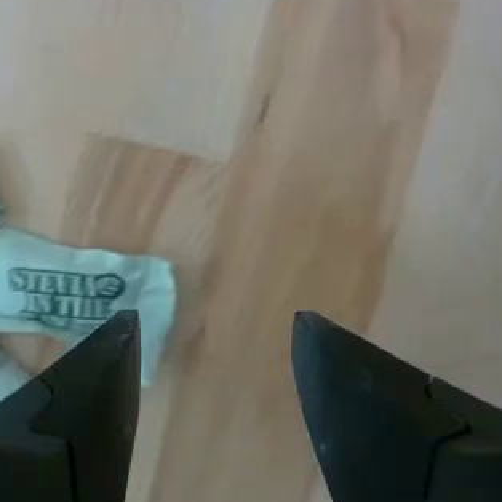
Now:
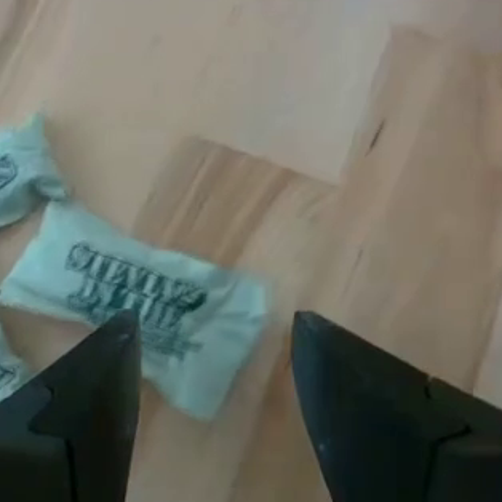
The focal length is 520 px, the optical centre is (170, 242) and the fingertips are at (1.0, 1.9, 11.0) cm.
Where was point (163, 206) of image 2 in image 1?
[80, 208]
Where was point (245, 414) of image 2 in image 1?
[171, 371]
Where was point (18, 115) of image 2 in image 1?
out of view
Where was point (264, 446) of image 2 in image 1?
[190, 396]
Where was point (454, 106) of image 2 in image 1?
[342, 57]
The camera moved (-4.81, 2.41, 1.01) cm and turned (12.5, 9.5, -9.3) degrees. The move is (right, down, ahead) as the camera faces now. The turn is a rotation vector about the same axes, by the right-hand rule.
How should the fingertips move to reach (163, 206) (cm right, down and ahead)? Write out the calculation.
In image 1: (80, 208)
Lens distortion: small
With the camera's turn undone = (80, 208) rotated by (-12.5, -9.5, 9.3) degrees = (-15, 301)
Disparity in x = -15 - 163 = -178 px
Pixels from centre = -15 - 170 = -185 px
Depth = (focal length * move right - pixels from centre * move ahead) / disparity = (520 * (-4.81) - (-185) * 1.01) / (-178) = (-2501.2 - (-186.85)) / (-178) = -2314.35 / (-178) = 13.0 cm
Right of the camera = (x - centre x) * depth / focal length = (163 - 170) * 13.0 / 520 = -0.2 cm
Down from the camera = (y - centre y) * depth / focal length = (206 - 242) * 13.0 / 520 = -0.9 cm
From the fingertips = (right, down, depth) - fingertips = (-0.2, -0.9, 13.0) - (1.0, 1.9, 11.0) = (-1.2, -2.8, 2.0) cm
Between the fingers? no
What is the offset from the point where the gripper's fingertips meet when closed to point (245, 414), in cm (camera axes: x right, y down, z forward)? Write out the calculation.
In image 1: (171, 371)
Lens distortion: small
With the camera's turn undone = (171, 371) rotated by (-12.5, -9.5, 9.3) degrees = (47, 495)
Disparity in x = 47 - 245 = -198 px
Pixels from centre = 47 - 170 = -123 px
Depth = (focal length * move right - pixels from centre * move ahead) / disparity = (520 * (-4.81) - (-123) * 1.01) / (-198) = (-2501.2 - (-124.23)) / (-198) = -2376.97 / (-198) = 12.0 cm
Right of the camera = (x - centre x) * depth / focal length = (245 - 170) * 12.0 / 520 = 1.7 cm
Down from the camera = (y - centre y) * depth / focal length = (414 - 242) * 12.0 / 520 = 4.0 cm
From the fingertips = (right, down, depth) - fingertips = (1.7, 4.0, 12.0) - (1.0, 1.9, 11.0) = (0.7, 2.1, 1.0) cm
Between the fingers? no
